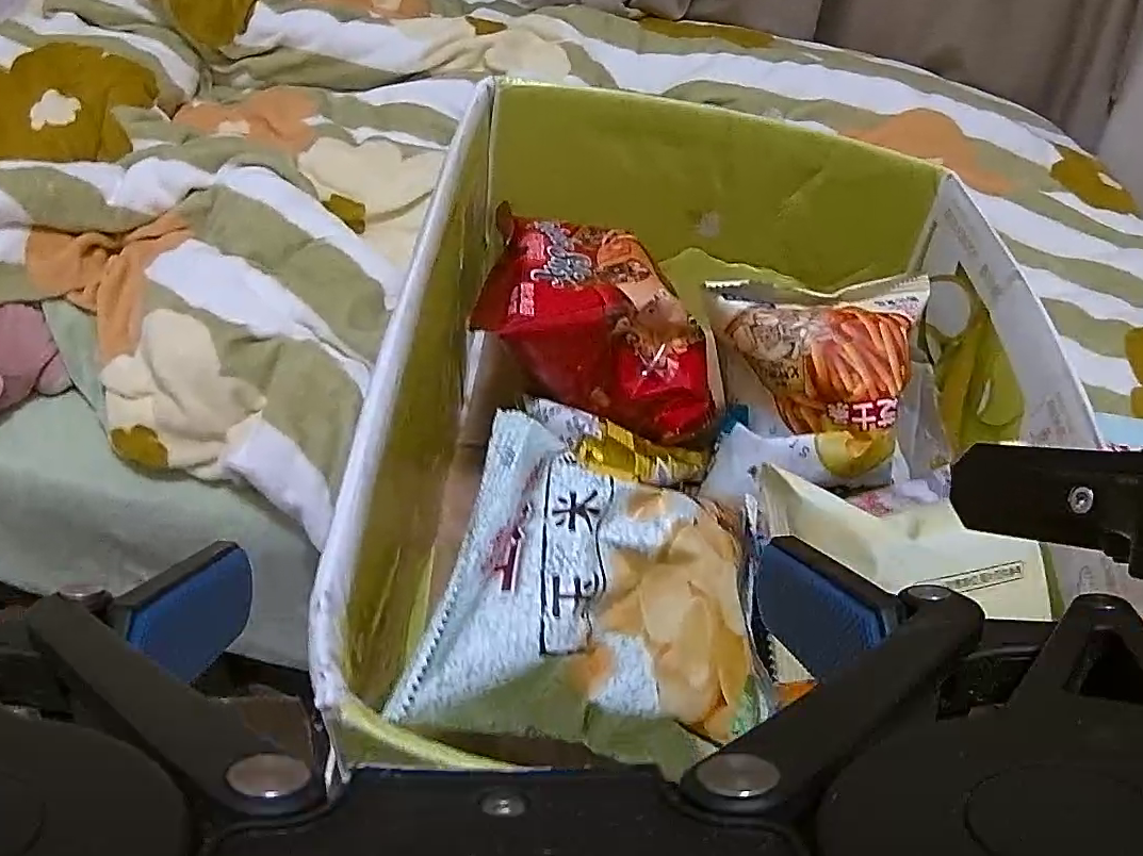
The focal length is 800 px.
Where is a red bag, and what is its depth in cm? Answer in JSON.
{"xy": [603, 331], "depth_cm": 31.2}
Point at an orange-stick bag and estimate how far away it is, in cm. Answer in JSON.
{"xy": [837, 352], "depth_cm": 29.9}
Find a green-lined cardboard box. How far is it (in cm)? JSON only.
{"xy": [688, 161], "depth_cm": 37.3}
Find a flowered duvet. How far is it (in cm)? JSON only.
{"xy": [145, 203], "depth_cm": 70.3}
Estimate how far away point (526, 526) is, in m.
0.20
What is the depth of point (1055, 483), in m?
0.12
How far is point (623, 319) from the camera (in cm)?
31.4
